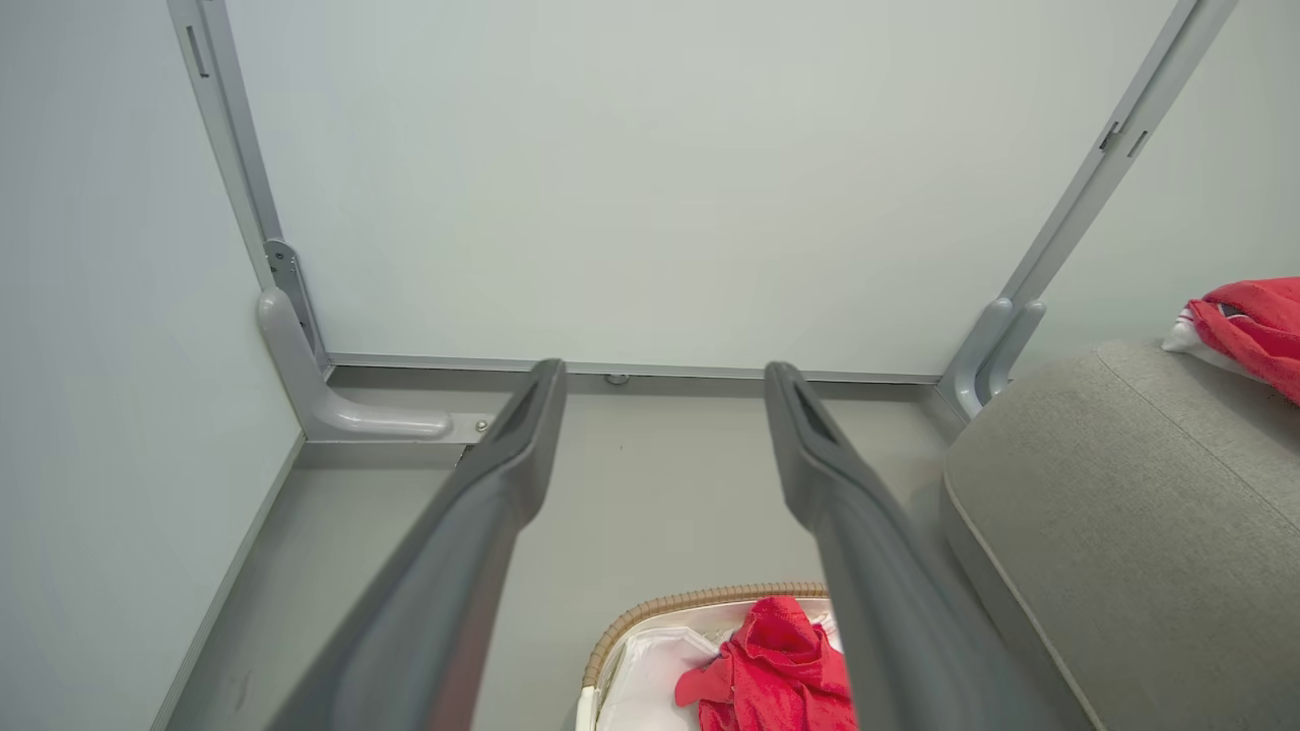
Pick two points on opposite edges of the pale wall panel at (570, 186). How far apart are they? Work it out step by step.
Actual size ≈ 95.1 cm
Edges: (272, 186), (1066, 186)
Apparent size = 1066 - 272 = 794 px
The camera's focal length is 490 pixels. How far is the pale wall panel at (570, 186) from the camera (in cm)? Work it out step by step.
Distance from the camera = focal length · actual size / apparent size = 490 · 95.1 / 794 = 58.7 cm
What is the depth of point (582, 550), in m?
0.564
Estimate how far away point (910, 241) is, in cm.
65.2
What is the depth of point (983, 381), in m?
0.809
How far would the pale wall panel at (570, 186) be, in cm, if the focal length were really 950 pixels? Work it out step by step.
Distance from the camera = focal length · actual size / apparent size = 950 · 95.1 / 794 = 113.8 cm
